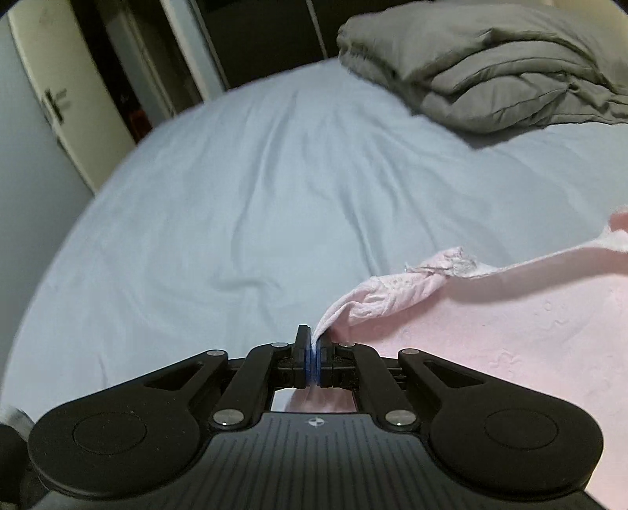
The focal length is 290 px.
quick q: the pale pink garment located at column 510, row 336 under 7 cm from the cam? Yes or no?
No.
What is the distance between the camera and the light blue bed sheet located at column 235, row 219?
36.1 cm.
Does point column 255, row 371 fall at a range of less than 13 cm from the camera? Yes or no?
Yes.
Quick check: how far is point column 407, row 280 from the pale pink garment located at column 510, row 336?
8.7 cm.
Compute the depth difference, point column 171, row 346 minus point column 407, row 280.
8.5 cm.
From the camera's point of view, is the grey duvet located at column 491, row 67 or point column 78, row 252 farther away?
Point column 78, row 252.
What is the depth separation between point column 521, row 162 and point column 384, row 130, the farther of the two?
12.6 cm.
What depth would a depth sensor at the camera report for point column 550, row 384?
13.0 cm.
